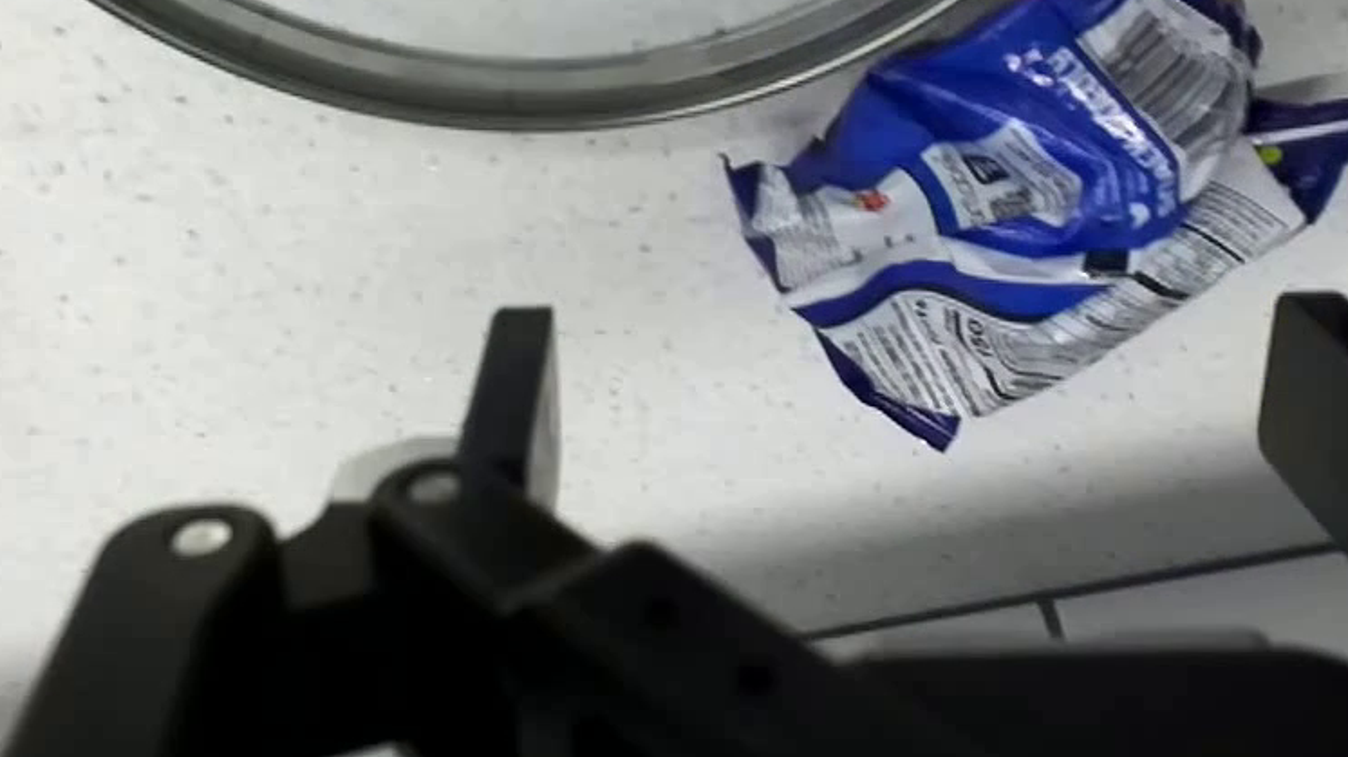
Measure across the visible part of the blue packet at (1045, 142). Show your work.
True span ≈ 8.3 cm
Edges: (972, 26), (1157, 320)
Apparent span = √((1157 − 972)² + (320 − 26)²) = 347 px
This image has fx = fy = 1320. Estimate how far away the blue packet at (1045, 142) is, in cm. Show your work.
Depth = focal length × true span / apparent span = 1320 × 8.3 / 347 = 31.6 cm
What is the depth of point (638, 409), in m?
0.393
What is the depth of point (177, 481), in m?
0.397
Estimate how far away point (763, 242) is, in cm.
30.7
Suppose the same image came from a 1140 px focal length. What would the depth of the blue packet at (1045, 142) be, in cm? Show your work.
Depth = focal length × true span / apparent span = 1140 × 8.3 / 347 = 27.3 cm
